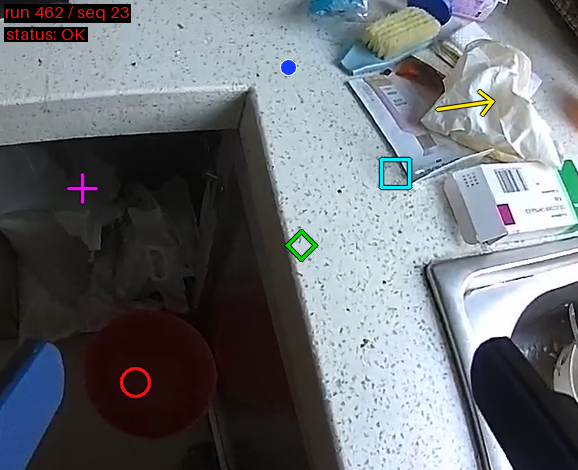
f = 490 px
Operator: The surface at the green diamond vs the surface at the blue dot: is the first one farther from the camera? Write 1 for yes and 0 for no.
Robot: 0
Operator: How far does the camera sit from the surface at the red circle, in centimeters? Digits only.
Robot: 81.9
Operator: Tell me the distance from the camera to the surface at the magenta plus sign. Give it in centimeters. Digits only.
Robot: 61.8
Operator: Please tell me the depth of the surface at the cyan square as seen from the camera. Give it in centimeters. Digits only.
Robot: 33.3
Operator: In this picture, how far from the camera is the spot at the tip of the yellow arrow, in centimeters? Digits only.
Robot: 33.6
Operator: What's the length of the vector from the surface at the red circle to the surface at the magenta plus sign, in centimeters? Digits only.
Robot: 38.5
